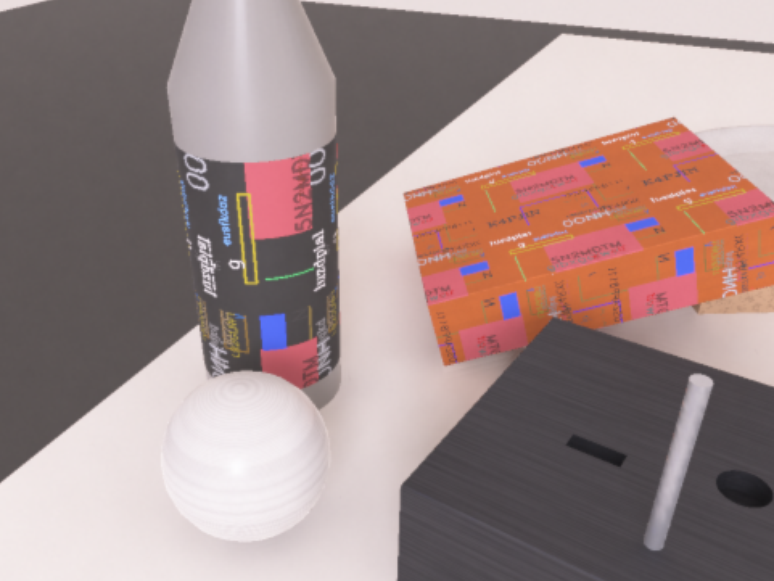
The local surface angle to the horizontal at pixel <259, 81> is 66°.
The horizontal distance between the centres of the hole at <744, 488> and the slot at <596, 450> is 1.6 inches.
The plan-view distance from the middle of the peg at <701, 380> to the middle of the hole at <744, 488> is 1.5 inches.
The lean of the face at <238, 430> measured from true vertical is 56°.
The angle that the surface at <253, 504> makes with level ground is 81°.
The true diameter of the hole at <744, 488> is 0.6 inches.
